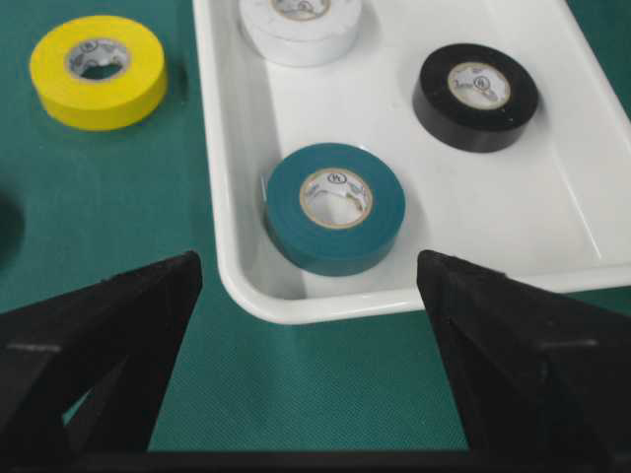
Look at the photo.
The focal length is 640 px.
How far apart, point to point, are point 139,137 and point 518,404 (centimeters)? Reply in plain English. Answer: The distance from point 139,137 to point 518,404 is 29 cm.
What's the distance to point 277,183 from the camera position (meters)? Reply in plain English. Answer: The range from the camera to point 277,183 is 0.33 m.
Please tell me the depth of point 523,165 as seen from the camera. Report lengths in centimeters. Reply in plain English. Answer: From the viewpoint of this photo, point 523,165 is 37 cm away.
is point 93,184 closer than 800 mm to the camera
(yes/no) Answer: yes
